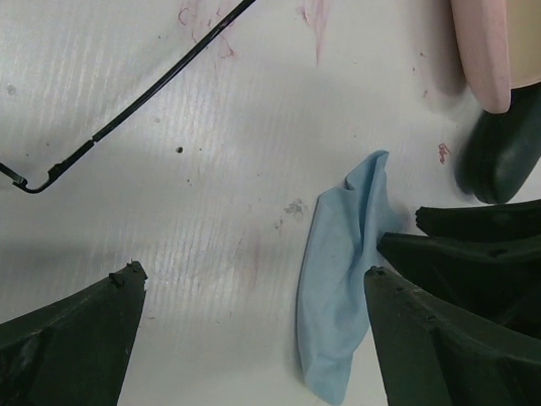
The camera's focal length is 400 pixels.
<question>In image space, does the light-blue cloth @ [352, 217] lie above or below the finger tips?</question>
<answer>above</answer>
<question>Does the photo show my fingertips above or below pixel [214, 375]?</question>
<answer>above</answer>
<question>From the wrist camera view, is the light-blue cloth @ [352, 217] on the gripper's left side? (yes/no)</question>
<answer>no</answer>
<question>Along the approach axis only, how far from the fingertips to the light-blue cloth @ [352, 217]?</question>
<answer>77 millimeters</answer>
